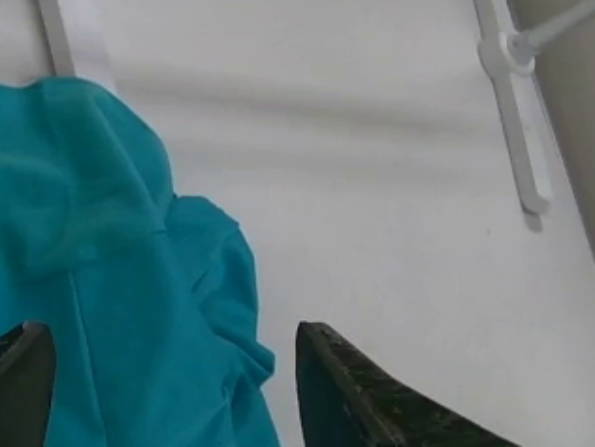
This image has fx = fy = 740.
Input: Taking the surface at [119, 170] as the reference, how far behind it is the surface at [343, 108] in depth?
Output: 248 millimeters
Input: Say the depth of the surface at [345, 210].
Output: 592 millimeters
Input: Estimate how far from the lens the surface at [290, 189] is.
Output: 558 millimeters
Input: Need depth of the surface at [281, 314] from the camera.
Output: 511 millimeters
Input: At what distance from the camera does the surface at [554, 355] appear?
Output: 723 millimeters
